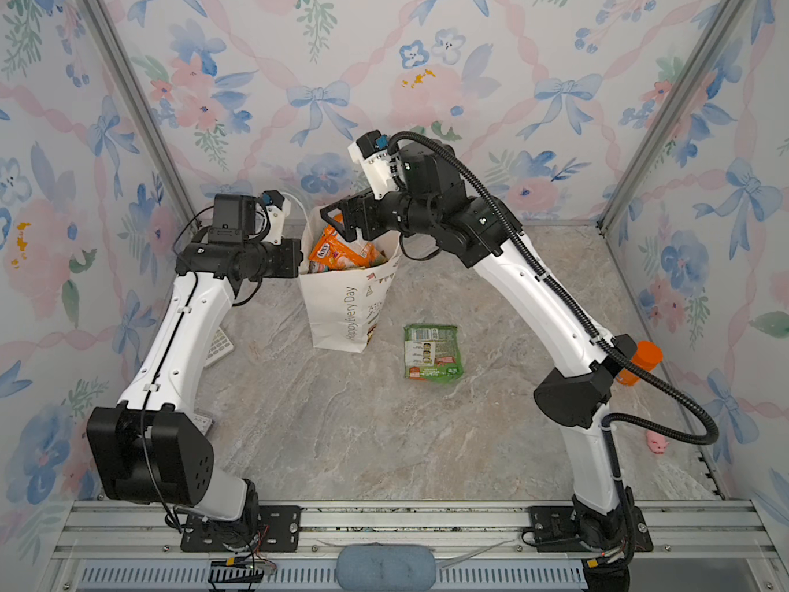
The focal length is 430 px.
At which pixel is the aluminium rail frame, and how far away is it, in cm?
(95, 531), 76.9 cm
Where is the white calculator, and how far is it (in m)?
(221, 346), 0.972 m
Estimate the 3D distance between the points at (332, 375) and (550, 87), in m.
0.802
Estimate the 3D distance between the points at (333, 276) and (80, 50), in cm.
62.9
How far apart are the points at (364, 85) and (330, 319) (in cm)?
52.2
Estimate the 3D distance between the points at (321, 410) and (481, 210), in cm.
57.2
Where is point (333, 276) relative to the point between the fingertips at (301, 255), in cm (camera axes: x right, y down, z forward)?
6.5, 4.0, -3.1
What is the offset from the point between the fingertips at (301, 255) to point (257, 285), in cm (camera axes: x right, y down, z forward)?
-5.4, 5.3, -11.1
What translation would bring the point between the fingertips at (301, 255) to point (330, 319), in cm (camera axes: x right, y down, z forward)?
4.8, 13.0, 6.5
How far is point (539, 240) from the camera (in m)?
1.194
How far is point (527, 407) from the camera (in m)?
0.897
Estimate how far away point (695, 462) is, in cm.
83.3
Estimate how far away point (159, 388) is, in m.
0.440
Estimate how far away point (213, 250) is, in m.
0.568
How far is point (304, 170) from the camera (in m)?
1.142
